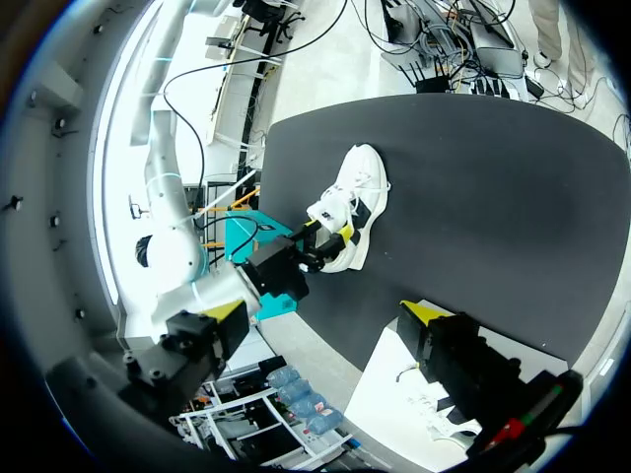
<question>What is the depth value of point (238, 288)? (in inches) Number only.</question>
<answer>10.7</answer>
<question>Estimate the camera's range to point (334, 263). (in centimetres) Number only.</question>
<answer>43.8</answer>
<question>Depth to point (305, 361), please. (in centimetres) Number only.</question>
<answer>218.5</answer>
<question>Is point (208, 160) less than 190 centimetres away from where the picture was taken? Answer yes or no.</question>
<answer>no</answer>
